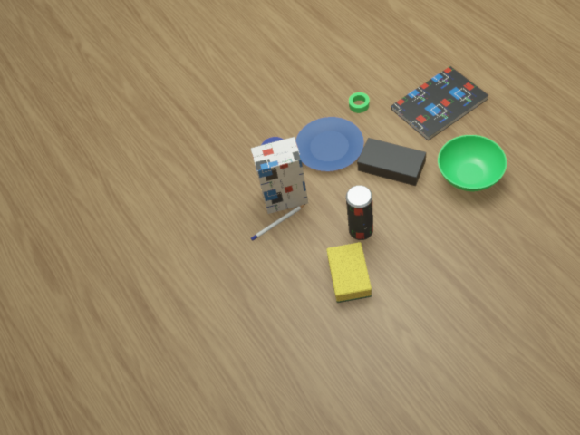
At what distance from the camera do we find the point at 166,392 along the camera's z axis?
4.529ft

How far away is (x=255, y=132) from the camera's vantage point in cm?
171.2

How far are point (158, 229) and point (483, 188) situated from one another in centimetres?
71.3

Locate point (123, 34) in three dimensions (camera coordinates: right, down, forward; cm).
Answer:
(-45.6, -50.1, 195.6)

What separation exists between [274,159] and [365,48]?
0.531m

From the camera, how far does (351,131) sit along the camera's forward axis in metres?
1.665

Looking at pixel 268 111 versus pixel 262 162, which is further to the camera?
pixel 268 111

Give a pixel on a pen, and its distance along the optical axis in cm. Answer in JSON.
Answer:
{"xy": [276, 222], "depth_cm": 155.5}

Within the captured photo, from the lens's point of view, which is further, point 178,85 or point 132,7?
point 132,7

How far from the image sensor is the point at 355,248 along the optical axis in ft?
4.806

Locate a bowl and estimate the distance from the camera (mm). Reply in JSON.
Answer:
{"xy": [471, 162], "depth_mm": 1587}

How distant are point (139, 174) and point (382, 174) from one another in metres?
0.571

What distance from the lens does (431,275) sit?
1452mm

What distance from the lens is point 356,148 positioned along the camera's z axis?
1.636m

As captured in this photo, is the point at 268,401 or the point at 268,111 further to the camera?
the point at 268,111

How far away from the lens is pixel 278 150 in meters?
1.468

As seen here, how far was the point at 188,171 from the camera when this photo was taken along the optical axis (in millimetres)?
1670

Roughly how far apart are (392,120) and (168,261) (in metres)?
0.617

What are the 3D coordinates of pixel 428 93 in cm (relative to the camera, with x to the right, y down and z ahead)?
(32.9, -29.4, 169.7)
